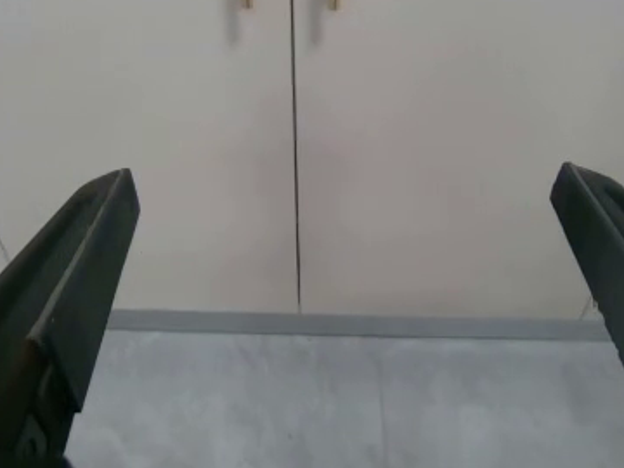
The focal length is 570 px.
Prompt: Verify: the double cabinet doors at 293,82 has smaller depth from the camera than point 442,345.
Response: yep

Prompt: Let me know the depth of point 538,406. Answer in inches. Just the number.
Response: 31.9

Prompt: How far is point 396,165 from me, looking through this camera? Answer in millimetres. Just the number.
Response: 640

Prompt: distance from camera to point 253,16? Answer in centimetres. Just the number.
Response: 53.3

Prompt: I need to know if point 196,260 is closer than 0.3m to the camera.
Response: nope

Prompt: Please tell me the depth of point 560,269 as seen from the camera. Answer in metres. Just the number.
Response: 0.737

